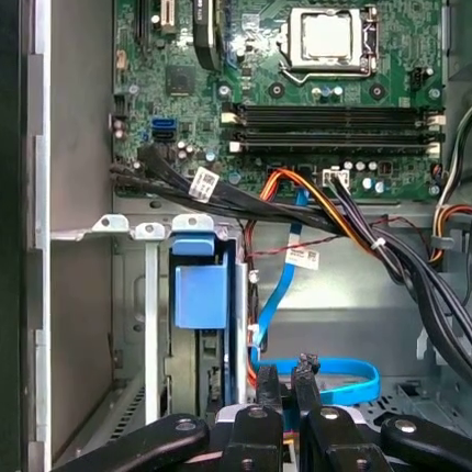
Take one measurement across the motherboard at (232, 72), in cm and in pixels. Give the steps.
Actual size ~ 24.1 cm
Endpoints: (116, 72), (442, 74)
Size in the image = sqrt((442 - 116)**2 + (74 - 72)**2) = 326 px
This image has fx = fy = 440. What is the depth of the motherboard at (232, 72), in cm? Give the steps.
Depth = focal length * actual size / size in the image = 440 * 24.1 / 326 = 32.5 cm
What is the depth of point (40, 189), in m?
0.169
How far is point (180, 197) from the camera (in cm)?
26.2
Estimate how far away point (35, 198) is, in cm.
16.9
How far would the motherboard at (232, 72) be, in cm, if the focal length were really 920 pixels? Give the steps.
Depth = focal length * actual size / size in the image = 920 * 24.1 / 326 = 68.0 cm
